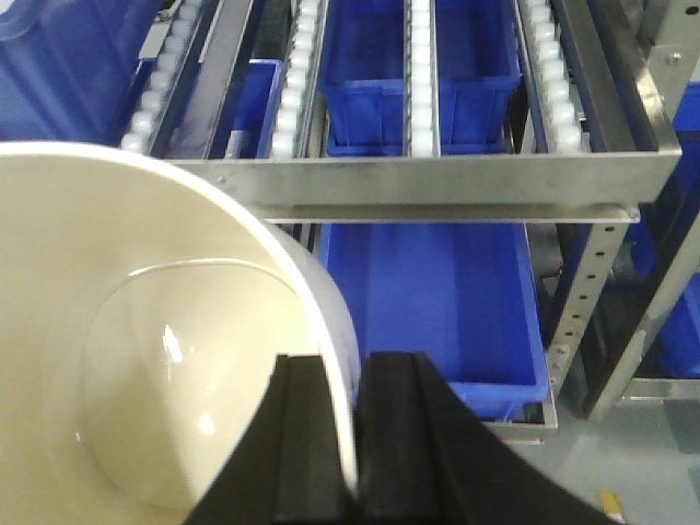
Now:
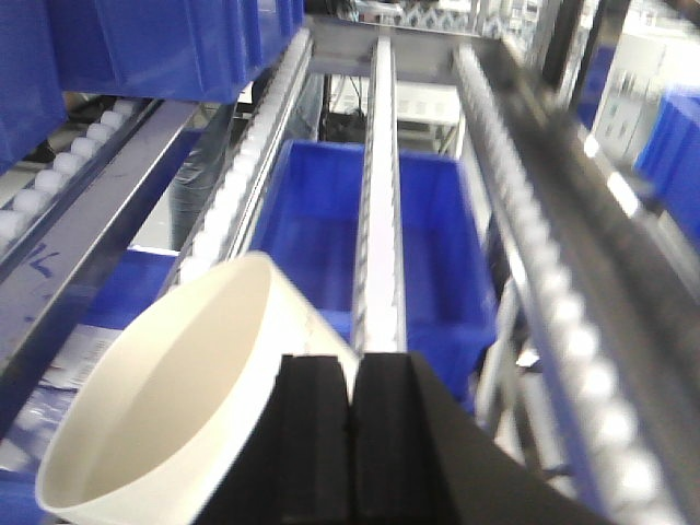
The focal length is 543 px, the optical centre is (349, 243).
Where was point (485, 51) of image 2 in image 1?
out of view
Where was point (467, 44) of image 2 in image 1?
out of view
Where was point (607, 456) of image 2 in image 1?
[558, 113]
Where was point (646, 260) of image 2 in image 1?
out of view
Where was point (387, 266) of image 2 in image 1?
[426, 25]
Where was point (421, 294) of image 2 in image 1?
[466, 65]
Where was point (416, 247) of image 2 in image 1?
[460, 25]
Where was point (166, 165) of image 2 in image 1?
out of view
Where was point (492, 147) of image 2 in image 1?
out of view
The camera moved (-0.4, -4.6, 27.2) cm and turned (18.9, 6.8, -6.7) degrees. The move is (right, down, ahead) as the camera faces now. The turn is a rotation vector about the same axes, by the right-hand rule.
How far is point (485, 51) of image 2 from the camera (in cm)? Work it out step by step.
Same point in image 1: out of view, so can't triangulate
Estimated depth: about 96.8 cm
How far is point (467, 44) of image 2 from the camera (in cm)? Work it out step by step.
Same point in image 1: out of view, so can't triangulate
Estimated depth: about 97.2 cm
